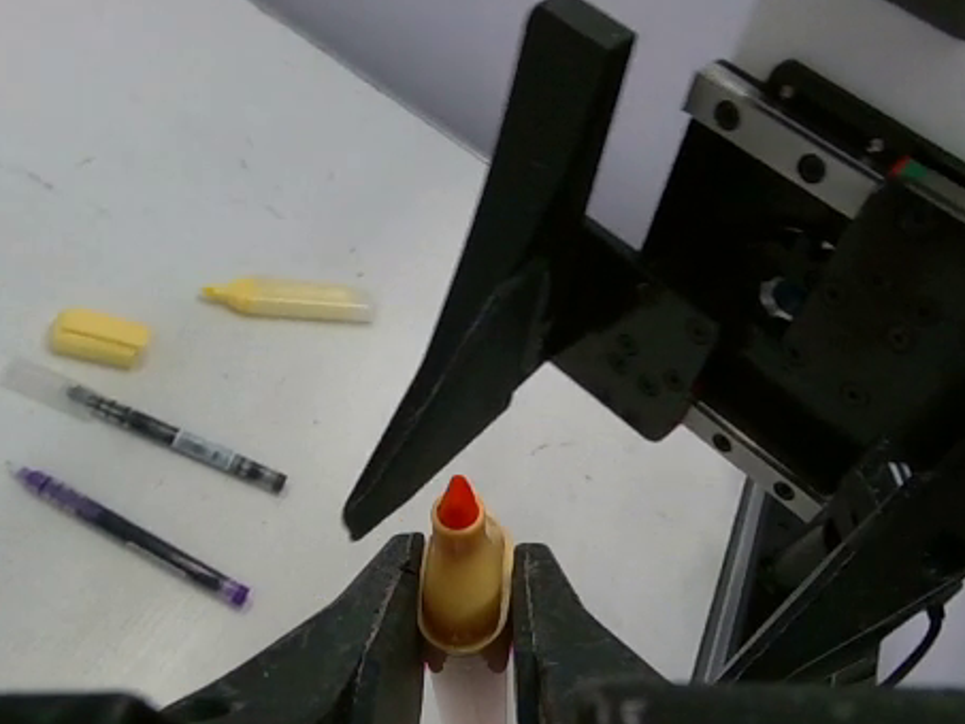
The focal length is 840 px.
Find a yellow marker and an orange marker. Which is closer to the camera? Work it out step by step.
Yellow marker: pixel (254, 297), depth: about 47.9 cm
Orange marker: pixel (467, 558), depth: about 12.0 cm
Comparison: 12.0 < 47.9
Closer: orange marker
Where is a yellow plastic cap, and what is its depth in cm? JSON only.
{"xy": [84, 335], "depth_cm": 41.5}
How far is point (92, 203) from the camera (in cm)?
47.9
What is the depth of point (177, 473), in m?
0.413
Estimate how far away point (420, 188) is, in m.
0.618
